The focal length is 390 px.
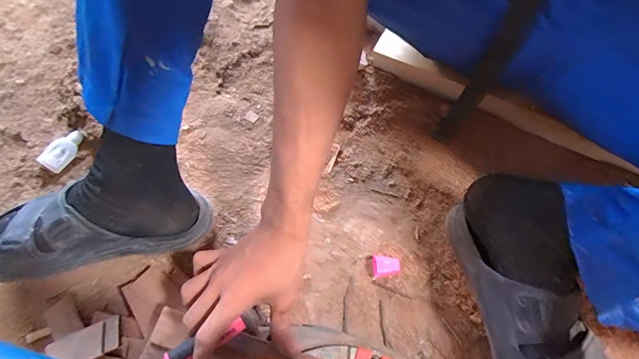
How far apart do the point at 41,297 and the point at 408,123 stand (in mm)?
533

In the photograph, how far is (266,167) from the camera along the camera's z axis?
0.556m

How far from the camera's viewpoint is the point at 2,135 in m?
0.577

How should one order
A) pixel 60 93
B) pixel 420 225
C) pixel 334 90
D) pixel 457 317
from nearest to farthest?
pixel 334 90 → pixel 457 317 → pixel 420 225 → pixel 60 93

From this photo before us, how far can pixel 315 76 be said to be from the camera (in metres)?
0.342

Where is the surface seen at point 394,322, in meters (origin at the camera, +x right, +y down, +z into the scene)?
(0.093, 0.176, 0.478)

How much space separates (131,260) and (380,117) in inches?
15.59

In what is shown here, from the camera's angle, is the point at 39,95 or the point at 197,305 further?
the point at 39,95

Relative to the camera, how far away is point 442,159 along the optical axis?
559 mm

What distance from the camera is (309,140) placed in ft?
1.178

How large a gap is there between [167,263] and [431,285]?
1.119ft

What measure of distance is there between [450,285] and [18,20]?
31.90 inches

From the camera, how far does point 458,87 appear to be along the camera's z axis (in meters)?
0.544

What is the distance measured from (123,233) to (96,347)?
128mm

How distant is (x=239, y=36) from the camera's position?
2.095ft

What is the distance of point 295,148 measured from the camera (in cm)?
35.8

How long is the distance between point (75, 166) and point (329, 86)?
419 millimetres

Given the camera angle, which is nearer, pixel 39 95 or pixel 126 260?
pixel 126 260

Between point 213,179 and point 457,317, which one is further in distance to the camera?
point 213,179

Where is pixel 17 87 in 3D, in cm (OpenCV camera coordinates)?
(-48.2, -14.8, 60.8)

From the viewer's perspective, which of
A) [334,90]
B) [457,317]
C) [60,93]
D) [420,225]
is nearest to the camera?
[334,90]

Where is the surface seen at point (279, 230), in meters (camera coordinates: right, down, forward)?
(-0.039, 0.050, 0.375)

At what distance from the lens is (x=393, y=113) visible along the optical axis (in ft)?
1.888
